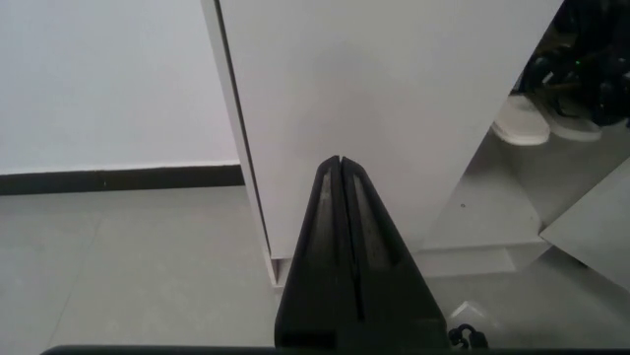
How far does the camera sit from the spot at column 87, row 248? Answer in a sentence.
In camera coordinates, the spot at column 87, row 248 has a depth of 68.3 centimetres.

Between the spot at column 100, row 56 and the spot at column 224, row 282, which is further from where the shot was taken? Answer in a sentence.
Looking at the spot at column 224, row 282 and the spot at column 100, row 56, the one further back is the spot at column 224, row 282.

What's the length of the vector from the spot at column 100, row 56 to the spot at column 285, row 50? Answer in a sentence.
The 3D distance between the spot at column 100, row 56 and the spot at column 285, row 50 comes to 44.8 centimetres.

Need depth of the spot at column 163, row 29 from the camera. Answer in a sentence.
The distance from the camera to the spot at column 163, row 29 is 50.4 centimetres.

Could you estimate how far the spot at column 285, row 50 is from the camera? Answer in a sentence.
From the lens, the spot at column 285, row 50 is about 25.3 centimetres away.

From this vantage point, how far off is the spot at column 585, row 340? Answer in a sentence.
Relative to the camera, the spot at column 585, row 340 sits at a depth of 60.4 centimetres.

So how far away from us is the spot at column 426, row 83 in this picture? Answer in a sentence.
Seen from the camera, the spot at column 426, row 83 lies at a depth of 28.4 centimetres.

